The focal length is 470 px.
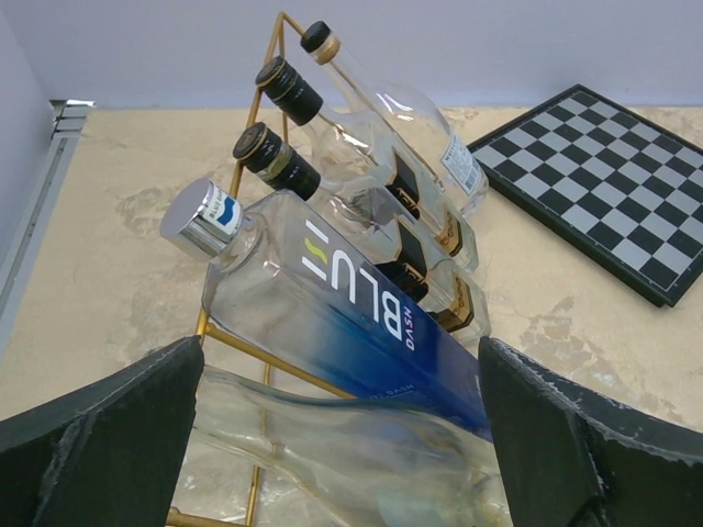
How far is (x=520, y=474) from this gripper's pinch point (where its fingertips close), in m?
0.064

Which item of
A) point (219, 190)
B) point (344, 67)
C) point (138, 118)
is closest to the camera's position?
point (219, 190)

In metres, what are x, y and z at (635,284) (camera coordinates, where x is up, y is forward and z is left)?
(-0.024, 0.519, -0.320)

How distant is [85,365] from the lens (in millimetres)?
436

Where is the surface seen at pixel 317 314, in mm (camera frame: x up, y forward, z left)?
(-26, 237, 17)

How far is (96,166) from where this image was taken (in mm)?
598

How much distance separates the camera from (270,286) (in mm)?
218

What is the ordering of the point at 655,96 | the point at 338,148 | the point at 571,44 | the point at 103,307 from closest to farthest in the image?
the point at 338,148 → the point at 103,307 → the point at 571,44 → the point at 655,96

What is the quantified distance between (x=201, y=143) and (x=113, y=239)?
0.612ft

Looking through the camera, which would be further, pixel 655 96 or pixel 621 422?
pixel 655 96

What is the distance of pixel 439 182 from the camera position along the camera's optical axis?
1.590 feet

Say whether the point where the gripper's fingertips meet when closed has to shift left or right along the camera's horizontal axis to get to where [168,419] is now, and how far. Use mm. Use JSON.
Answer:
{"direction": "left", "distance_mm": 43}

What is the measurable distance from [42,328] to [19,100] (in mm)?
337

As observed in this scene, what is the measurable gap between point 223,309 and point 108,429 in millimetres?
141

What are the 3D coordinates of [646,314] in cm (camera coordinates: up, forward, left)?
(-5.7, 51.0, -32.7)

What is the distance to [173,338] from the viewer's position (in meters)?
0.458

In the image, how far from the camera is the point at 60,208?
55.3 cm

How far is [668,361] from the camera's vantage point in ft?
1.556

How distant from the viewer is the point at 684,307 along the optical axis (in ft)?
1.703

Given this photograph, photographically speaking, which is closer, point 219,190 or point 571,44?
point 219,190

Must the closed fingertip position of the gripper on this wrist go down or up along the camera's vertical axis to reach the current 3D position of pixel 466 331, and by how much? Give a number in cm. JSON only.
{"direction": "down", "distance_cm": 3.4}

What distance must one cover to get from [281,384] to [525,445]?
35.4 cm

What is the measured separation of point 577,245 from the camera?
55.5 cm

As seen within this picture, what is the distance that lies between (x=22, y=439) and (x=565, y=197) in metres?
0.619

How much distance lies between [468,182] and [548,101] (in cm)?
33.4

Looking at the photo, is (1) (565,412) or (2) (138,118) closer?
(1) (565,412)

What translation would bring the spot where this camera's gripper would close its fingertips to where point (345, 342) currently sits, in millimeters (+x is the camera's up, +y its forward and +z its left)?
(-17, 109, 0)
